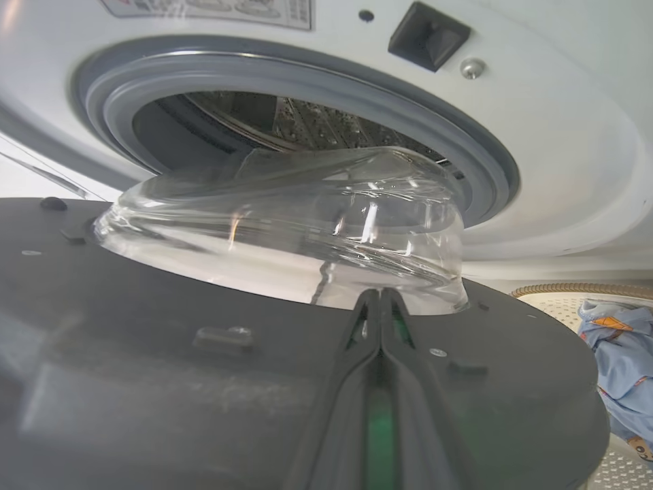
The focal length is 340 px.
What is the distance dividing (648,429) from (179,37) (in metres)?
0.531

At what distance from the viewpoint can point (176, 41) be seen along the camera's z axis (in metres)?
0.133

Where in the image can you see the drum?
(288, 118)

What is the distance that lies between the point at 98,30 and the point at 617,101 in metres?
0.188

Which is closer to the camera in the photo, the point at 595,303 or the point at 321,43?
the point at 321,43

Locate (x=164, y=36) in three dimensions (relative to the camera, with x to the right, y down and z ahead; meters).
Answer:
(-0.060, -0.078, 0.132)

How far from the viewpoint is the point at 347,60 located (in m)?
0.119

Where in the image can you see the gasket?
(316, 89)

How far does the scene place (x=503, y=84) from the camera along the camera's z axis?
10.8 centimetres

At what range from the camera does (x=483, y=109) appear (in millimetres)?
126

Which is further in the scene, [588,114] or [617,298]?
[617,298]

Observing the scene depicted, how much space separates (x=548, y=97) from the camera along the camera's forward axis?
10.7 cm

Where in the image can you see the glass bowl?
(288, 225)

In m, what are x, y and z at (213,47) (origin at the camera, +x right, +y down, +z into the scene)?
(-0.043, -0.075, 0.132)

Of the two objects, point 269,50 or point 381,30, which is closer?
point 381,30

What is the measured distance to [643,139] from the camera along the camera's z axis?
0.369ft

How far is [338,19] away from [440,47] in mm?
32

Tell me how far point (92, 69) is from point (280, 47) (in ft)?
0.340

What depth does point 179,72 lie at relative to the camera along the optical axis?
0.503ft

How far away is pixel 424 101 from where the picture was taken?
0.132 m
